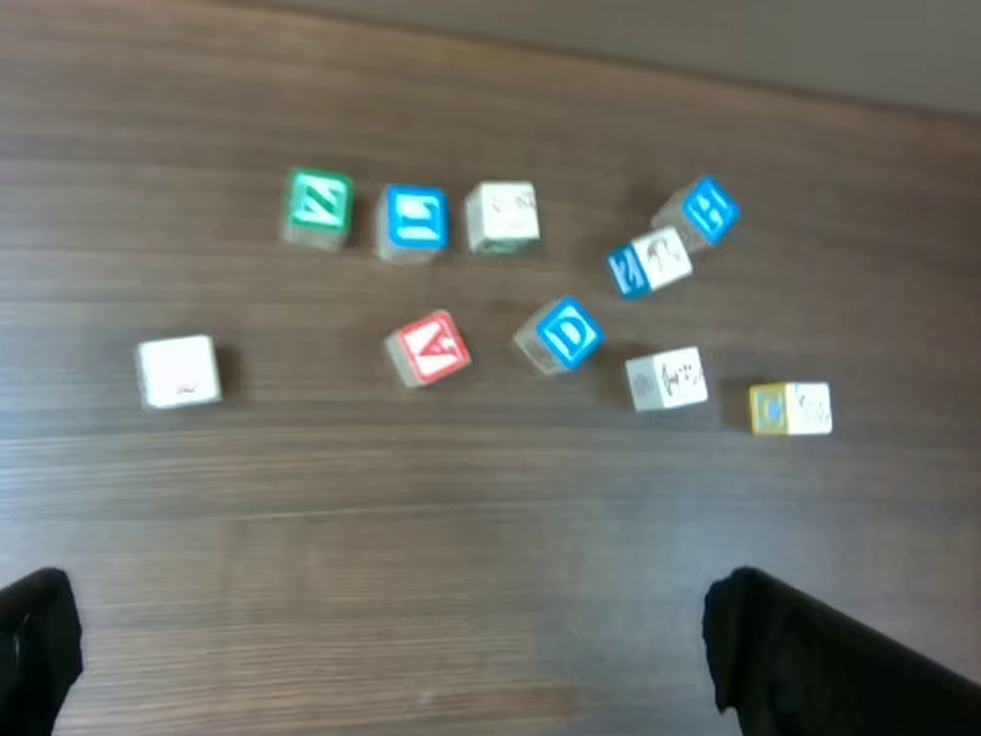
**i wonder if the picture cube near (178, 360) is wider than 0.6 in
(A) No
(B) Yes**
(B)

